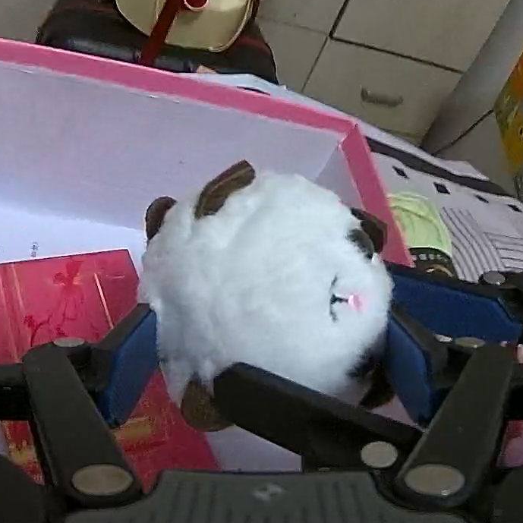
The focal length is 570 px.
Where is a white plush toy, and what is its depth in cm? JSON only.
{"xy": [264, 272], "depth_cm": 14.1}
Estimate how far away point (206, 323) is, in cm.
14.0
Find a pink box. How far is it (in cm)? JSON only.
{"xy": [23, 152], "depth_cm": 27.3}
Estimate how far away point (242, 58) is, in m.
0.818
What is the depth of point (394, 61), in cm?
112.2
